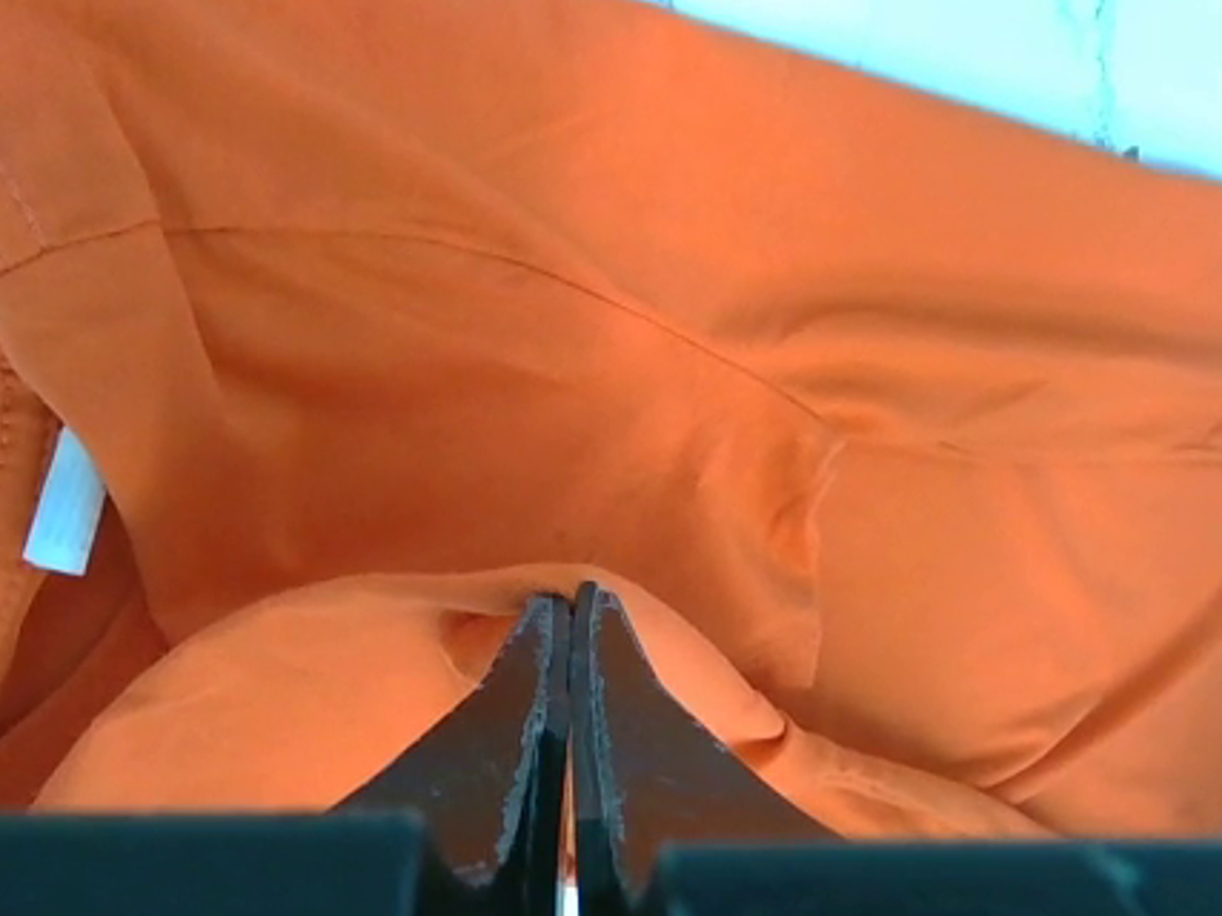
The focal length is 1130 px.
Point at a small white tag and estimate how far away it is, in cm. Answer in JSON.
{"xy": [61, 502], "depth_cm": 19.6}
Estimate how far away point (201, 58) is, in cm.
19.4
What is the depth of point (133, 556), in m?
0.22
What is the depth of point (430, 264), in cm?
22.8
